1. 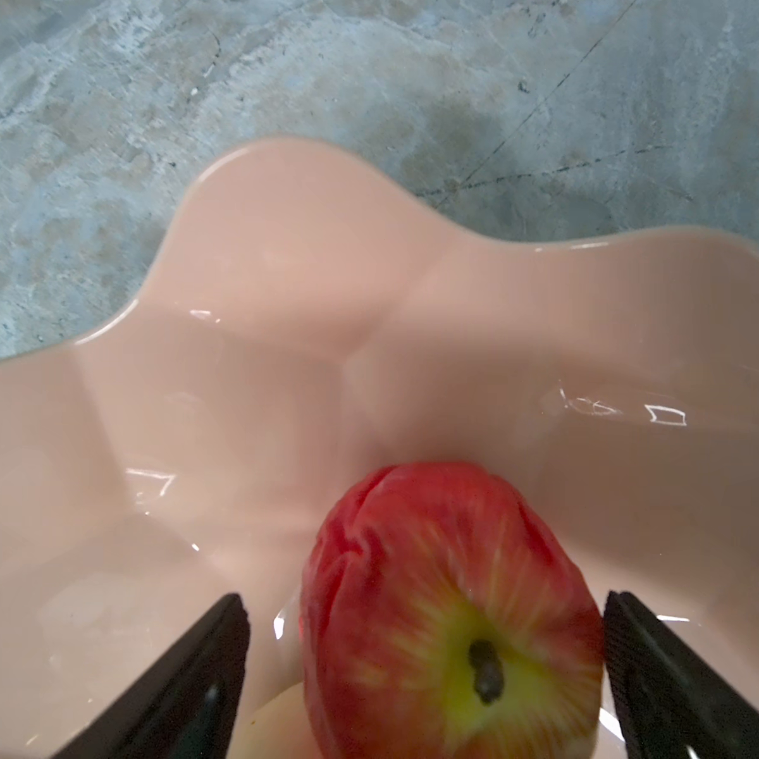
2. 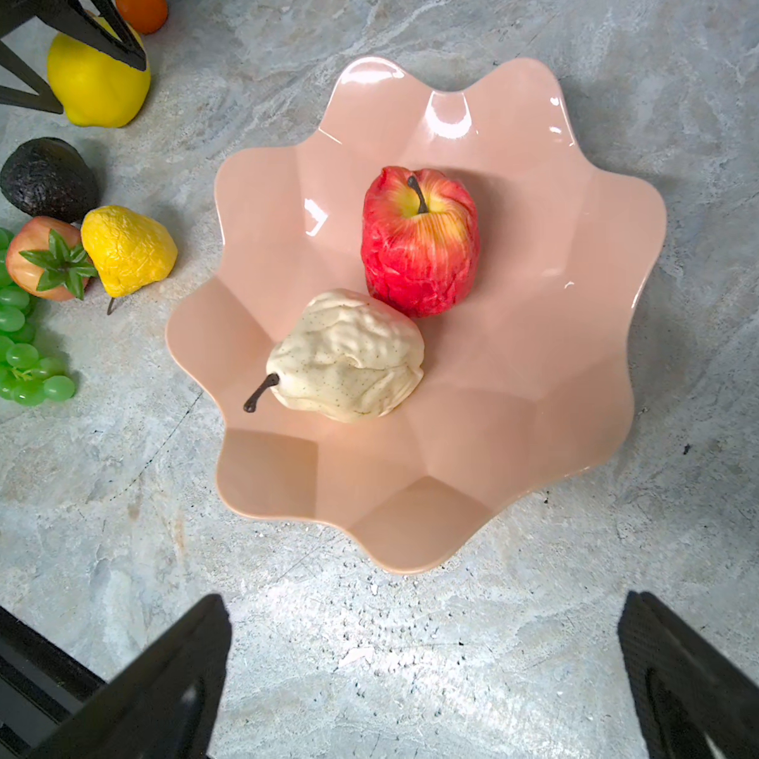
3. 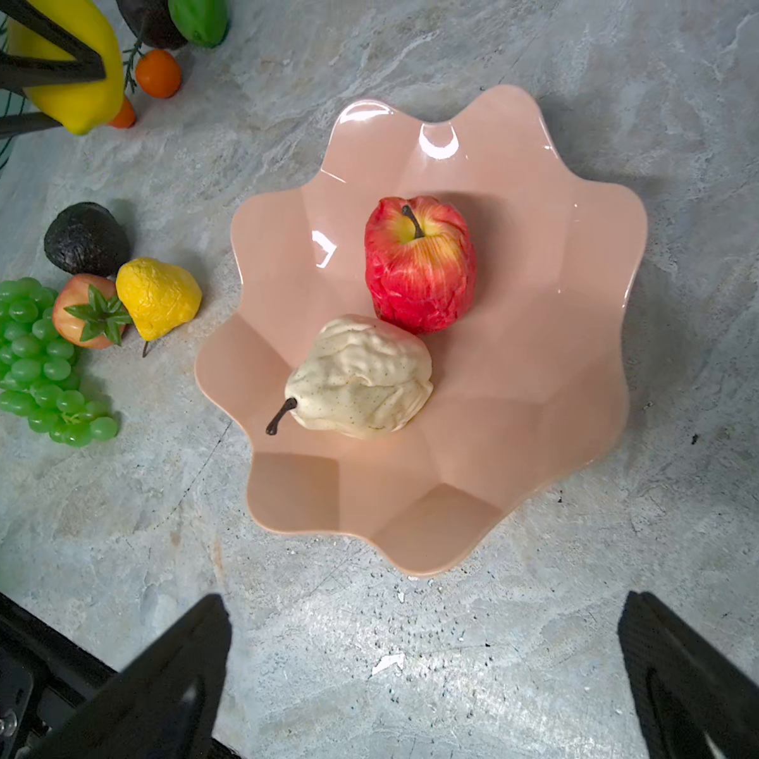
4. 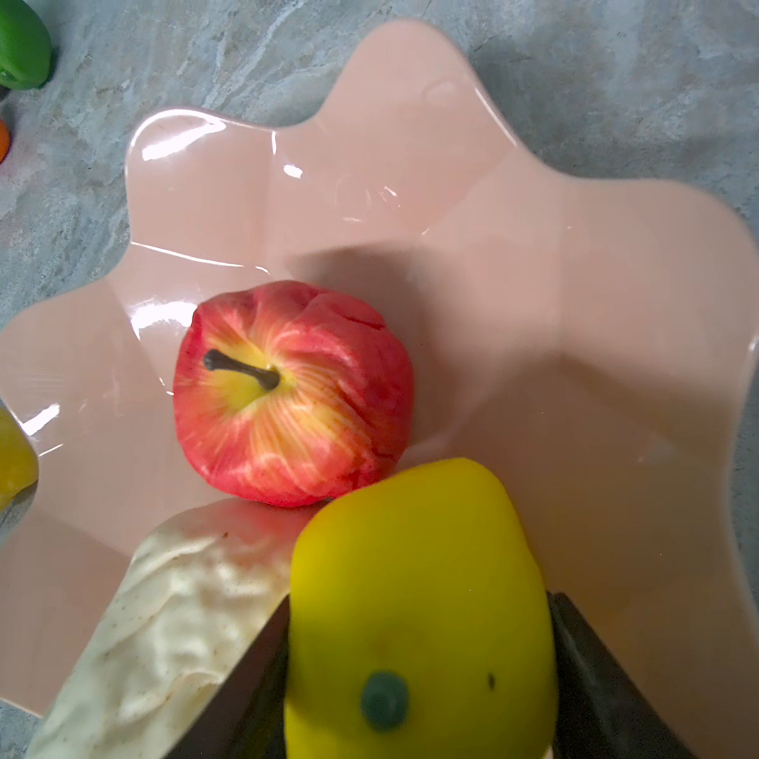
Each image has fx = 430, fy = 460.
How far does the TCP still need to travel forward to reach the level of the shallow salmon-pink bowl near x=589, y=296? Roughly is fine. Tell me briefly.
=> Estimated 4cm.
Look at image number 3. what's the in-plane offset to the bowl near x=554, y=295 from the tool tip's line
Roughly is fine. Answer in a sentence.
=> Move 8cm to the right and 2cm up to align with the bowl near x=554, y=295.
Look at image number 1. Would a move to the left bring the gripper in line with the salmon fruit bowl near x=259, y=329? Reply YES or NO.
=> YES
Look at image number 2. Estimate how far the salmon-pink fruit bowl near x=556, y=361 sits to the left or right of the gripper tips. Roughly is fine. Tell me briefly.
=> Close to 7cm to the right.
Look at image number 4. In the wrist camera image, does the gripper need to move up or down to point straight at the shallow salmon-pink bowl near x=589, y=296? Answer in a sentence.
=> Go up to aim at the shallow salmon-pink bowl near x=589, y=296.
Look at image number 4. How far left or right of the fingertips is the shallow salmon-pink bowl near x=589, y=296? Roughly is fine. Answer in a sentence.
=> I'd say 4cm to the right.
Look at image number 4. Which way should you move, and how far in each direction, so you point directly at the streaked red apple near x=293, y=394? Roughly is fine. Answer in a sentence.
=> The offset is 3cm to the left and 4cm up.
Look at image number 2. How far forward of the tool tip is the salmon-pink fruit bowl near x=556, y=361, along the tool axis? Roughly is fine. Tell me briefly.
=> Looks like 13cm.
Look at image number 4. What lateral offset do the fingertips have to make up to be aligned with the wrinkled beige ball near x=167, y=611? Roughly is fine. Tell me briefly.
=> Roughly 7cm to the left.
